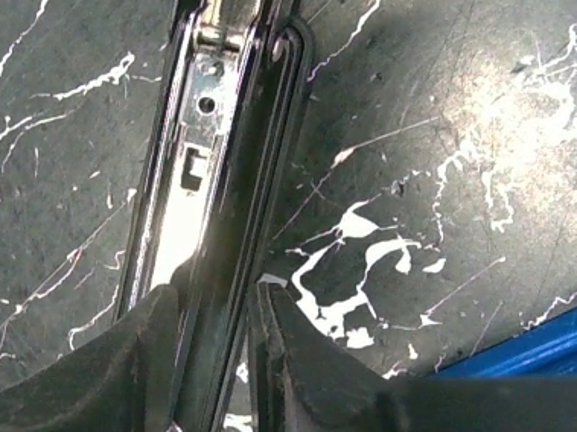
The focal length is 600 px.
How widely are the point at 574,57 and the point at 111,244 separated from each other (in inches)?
5.34

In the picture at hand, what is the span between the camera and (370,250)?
0.554 feet

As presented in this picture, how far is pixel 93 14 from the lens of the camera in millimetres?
164

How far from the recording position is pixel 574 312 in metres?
0.16

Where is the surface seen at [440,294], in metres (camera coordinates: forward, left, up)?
(0.169, -0.042, -0.022)

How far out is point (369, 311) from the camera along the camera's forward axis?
6.83 inches

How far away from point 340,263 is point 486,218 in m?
0.04

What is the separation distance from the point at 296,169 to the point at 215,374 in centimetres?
6.7

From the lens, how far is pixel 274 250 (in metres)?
0.17

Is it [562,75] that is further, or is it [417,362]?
[417,362]

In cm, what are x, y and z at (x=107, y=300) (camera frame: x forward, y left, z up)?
(18.6, 5.8, -2.7)

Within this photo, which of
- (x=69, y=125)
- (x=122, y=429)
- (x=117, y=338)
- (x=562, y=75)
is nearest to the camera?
(x=122, y=429)

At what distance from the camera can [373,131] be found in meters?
0.16

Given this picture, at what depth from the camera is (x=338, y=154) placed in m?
0.16

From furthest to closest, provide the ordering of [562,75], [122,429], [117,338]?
[562,75]
[117,338]
[122,429]

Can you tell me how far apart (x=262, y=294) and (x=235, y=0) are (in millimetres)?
66

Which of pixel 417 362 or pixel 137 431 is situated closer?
pixel 137 431

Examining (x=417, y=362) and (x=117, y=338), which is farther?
(x=417, y=362)

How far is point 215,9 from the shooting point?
13.4 cm

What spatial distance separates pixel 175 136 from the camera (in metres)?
0.14

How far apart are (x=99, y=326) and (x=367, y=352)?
0.09 m

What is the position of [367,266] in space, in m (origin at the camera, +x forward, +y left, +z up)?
(0.170, -0.022, -0.014)

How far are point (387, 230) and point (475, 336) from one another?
0.129 feet
